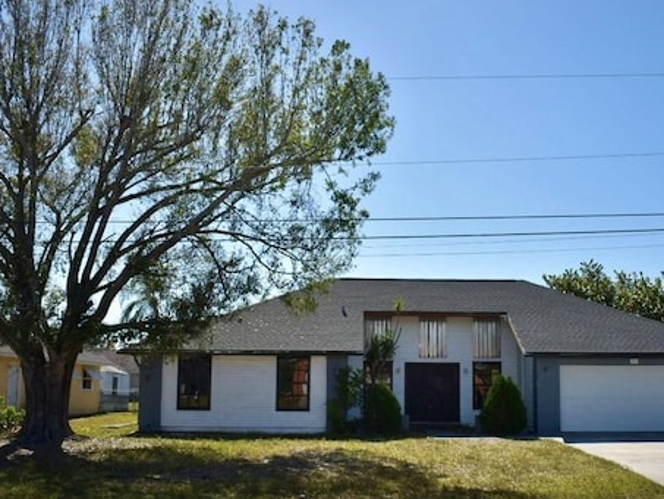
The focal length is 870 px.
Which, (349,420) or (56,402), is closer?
(56,402)

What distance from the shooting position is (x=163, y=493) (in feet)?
44.0

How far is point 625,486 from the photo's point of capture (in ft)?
47.4

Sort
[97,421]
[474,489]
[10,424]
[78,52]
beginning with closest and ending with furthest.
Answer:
[474,489] → [78,52] → [10,424] → [97,421]

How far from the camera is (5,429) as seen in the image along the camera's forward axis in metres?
25.6

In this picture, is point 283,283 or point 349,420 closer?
point 283,283

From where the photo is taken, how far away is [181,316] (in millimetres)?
19507

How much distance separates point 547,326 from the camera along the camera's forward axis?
28.6m

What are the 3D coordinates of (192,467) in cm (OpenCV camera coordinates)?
(-260, 406, 1634)

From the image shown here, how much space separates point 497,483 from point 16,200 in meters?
11.1

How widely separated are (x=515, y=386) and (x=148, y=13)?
15.5m

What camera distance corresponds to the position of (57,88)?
57.8 ft

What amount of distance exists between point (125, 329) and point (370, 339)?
11.1 m

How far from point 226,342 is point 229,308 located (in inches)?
278

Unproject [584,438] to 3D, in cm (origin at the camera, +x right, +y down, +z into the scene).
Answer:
(722, 540, 2467)

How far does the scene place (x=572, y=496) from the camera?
13425 mm

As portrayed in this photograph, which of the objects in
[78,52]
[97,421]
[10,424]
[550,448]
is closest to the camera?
[78,52]

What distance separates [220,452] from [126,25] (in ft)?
30.4

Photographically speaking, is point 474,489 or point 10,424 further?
point 10,424

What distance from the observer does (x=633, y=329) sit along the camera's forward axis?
28.7 metres

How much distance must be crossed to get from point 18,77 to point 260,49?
16.2 ft

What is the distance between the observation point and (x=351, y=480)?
15.2 m

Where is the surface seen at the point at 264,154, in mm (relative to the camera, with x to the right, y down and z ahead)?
(-1456, -2047, 18805)
